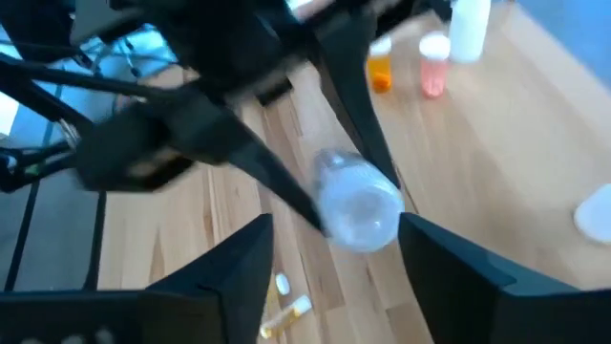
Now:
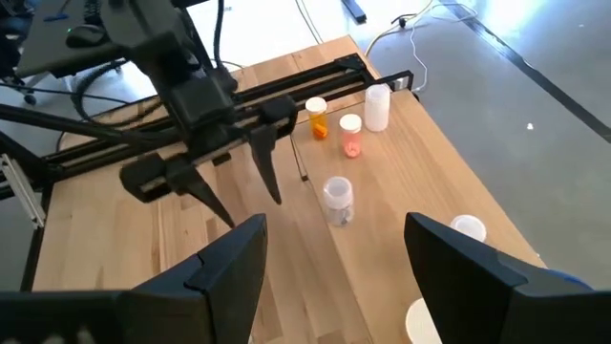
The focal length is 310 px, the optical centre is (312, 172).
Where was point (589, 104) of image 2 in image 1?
out of view
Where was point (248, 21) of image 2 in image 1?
out of view
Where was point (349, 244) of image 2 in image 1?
[435, 209]
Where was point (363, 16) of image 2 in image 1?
out of view
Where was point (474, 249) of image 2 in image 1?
on the gripper
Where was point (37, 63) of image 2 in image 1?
[89, 29]
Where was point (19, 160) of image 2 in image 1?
[77, 125]
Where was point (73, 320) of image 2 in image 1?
on the gripper
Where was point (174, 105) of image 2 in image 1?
moved
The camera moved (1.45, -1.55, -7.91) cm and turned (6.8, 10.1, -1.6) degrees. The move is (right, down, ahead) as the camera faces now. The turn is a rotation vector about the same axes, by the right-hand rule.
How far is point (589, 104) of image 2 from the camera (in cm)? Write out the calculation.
Match in image 1: out of view, so can't triangulate
Depth by eye ~ 166.3 cm
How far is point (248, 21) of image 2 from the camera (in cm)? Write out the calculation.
Match in image 1: out of view, so can't triangulate
Depth by eye ~ 253.4 cm
